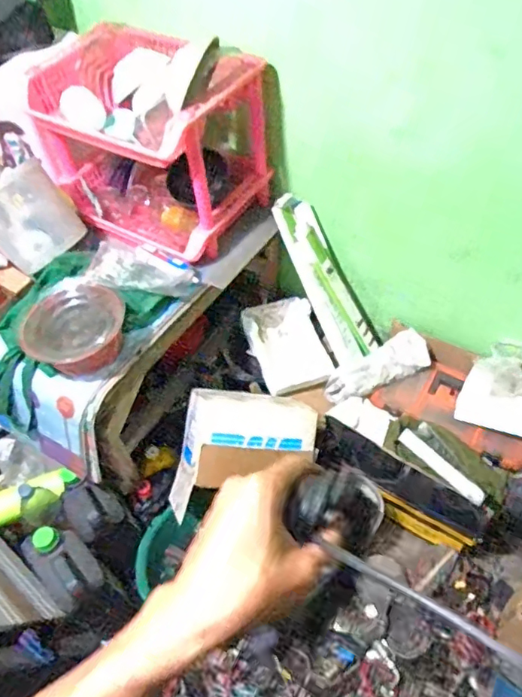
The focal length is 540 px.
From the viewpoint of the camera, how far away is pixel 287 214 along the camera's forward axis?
52.25 inches

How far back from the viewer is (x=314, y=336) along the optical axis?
1.51m

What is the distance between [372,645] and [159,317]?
911mm

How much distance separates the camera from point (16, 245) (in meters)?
1.23

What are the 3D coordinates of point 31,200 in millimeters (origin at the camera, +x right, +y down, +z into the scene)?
(-511, -329, 1210)

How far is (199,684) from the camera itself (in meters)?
1.23

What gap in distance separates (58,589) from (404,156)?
1.22 meters

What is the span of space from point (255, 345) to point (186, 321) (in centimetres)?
31.4

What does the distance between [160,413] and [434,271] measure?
786 mm

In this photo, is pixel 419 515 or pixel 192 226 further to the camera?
pixel 419 515

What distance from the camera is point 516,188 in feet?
3.64

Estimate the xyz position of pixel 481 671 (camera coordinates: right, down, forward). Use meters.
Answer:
(0.494, 0.722, 1.216)

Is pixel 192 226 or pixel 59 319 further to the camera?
pixel 192 226

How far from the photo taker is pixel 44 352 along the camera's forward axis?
42.27 inches

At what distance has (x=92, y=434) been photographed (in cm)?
110.4

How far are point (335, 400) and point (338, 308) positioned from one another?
0.25m

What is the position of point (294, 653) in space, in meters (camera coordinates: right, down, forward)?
(0.079, 0.718, 1.280)

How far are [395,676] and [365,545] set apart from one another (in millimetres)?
283

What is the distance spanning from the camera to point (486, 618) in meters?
1.30

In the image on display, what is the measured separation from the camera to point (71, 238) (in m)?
1.19
